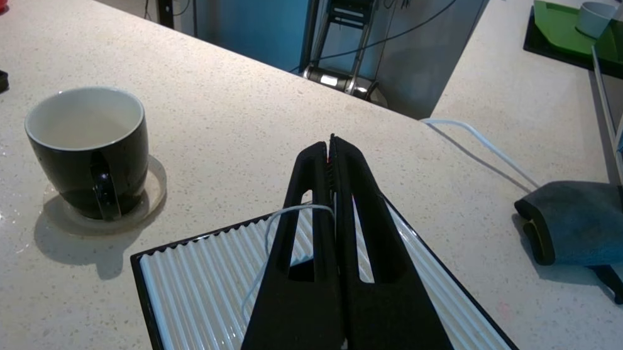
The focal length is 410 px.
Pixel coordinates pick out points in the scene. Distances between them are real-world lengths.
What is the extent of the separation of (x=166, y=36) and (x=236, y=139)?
28.5cm

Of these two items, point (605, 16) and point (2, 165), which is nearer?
point (2, 165)

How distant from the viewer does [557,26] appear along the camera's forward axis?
2.980ft

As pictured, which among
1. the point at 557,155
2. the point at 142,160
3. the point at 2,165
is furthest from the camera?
the point at 557,155

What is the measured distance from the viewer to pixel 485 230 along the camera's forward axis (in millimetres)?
431

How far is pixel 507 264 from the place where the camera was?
0.40m

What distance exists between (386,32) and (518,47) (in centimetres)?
80.6

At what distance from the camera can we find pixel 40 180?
0.39 m

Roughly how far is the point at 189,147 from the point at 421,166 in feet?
0.90

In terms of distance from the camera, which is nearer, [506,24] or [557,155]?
[557,155]

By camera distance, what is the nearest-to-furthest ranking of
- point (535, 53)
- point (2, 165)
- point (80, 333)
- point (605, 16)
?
point (80, 333), point (2, 165), point (535, 53), point (605, 16)

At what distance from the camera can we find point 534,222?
1.363ft

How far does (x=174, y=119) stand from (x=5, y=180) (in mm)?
186

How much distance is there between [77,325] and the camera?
0.30 meters

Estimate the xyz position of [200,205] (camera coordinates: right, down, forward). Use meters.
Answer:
(-0.111, 0.029, 0.400)

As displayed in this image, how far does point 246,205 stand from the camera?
40.7 cm

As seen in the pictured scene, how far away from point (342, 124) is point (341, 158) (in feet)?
1.34

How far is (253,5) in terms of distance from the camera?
175.4 centimetres

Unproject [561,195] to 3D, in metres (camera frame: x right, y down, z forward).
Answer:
(0.264, 0.021, 0.439)

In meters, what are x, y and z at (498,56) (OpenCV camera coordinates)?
(0.357, -0.227, 0.785)

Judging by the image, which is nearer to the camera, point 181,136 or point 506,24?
point 181,136

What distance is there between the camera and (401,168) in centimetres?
48.3

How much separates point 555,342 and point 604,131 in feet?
1.38
